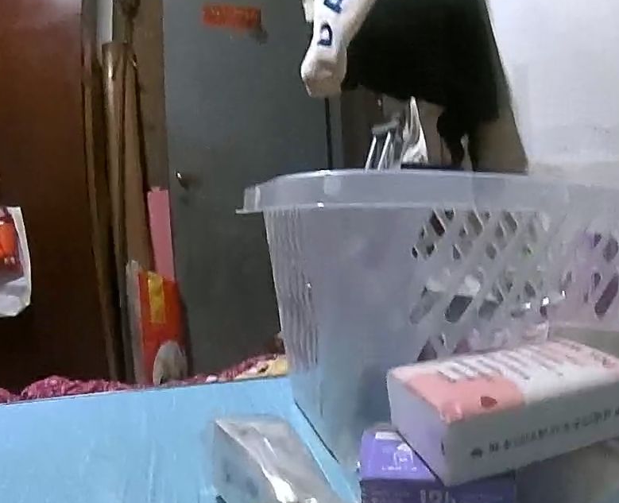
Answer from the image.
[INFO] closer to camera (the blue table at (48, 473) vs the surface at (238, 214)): the blue table at (48, 473)
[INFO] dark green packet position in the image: not in view
